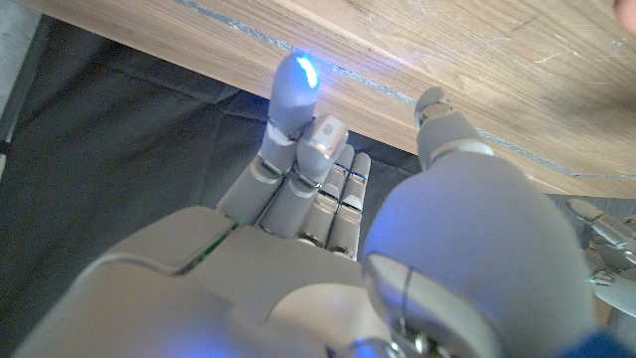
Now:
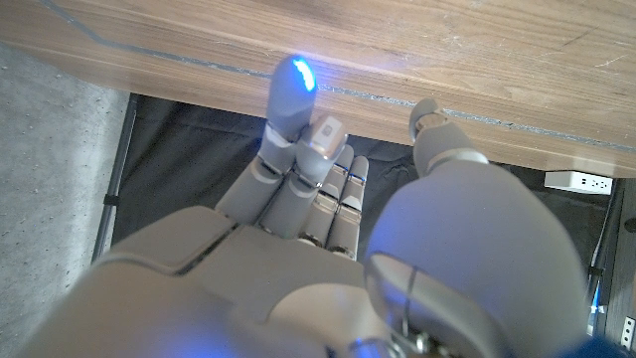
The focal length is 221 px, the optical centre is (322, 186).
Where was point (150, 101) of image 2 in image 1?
[68, 30]
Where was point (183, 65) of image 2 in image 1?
out of view
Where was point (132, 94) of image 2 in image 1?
[44, 17]
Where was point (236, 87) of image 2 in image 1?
[181, 27]
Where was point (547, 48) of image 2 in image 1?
[499, 31]
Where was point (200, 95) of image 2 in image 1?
[137, 34]
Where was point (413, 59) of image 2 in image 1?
[377, 21]
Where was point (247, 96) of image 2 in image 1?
[197, 45]
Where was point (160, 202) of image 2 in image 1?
[73, 159]
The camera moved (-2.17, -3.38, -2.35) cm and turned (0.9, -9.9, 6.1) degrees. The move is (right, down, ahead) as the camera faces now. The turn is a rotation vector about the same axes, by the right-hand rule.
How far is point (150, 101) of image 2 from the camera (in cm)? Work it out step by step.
Match in image 1: (68, 30)
Lens distortion: small, but non-square pixels can throw off triangulation
Depth by eye ≈ 59.3 cm
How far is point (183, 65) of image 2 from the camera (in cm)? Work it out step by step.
Match in image 1: out of view, so can't triangulate
Depth by eye ≈ 35.6 cm
